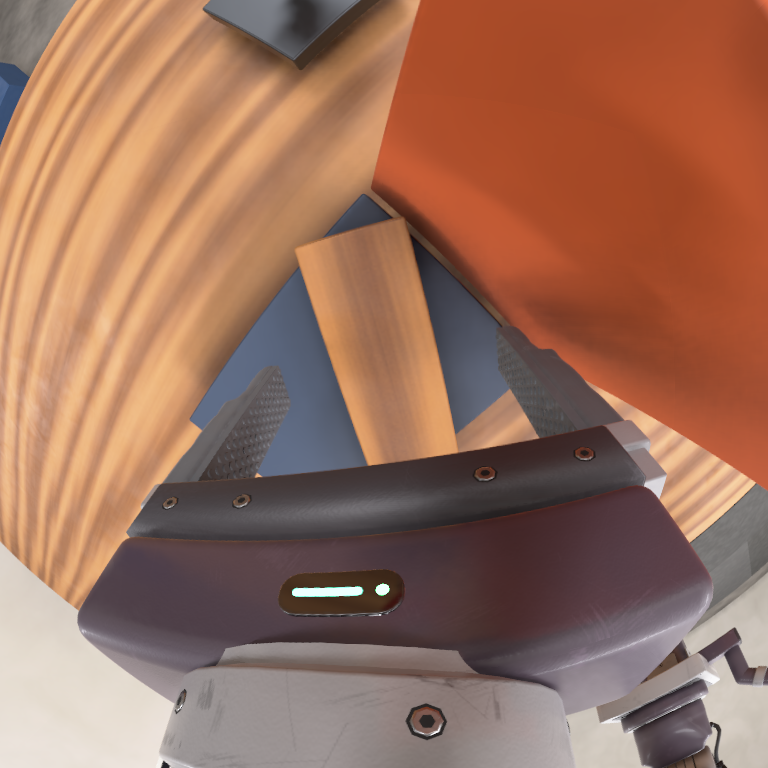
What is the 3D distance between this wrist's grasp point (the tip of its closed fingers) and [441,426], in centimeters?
6.0

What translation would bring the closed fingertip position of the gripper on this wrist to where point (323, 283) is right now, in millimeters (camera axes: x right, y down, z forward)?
(-34, -45, 3)

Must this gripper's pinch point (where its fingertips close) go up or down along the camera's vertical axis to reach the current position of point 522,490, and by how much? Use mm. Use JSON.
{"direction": "down", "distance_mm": 27}

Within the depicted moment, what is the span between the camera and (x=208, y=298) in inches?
10.83

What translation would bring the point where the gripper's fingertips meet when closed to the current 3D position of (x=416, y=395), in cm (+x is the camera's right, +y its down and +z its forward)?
(1.6, 1.5, 2.8)

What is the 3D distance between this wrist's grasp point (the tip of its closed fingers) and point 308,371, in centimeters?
8.4

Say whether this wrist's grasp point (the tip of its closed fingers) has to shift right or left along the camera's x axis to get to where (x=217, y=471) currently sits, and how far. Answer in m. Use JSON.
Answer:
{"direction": "left", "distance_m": 0.058}

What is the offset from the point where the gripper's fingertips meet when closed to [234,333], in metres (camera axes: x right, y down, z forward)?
(-0.126, -0.034, 0.102)

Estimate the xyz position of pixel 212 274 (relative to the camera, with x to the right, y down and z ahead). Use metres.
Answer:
(-0.138, -0.088, 0.266)

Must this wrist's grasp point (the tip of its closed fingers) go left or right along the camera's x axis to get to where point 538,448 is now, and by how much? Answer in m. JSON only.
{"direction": "right", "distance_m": 0.029}

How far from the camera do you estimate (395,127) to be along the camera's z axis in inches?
4.00

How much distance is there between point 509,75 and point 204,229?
269mm

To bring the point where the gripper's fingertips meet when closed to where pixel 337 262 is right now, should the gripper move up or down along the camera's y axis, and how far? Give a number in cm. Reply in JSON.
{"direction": "up", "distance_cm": 5.4}

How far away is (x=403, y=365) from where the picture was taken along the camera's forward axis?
206 millimetres

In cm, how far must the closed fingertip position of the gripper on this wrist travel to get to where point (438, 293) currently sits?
6.8

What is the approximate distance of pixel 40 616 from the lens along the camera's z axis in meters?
0.65

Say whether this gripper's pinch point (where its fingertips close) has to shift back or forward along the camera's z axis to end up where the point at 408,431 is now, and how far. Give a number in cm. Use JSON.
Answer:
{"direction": "forward", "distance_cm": 3.9}

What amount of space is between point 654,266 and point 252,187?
0.26 m

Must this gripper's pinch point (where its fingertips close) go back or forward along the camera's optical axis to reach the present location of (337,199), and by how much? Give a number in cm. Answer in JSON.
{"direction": "forward", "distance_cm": 5.4}

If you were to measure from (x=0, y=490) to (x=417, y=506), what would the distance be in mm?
928
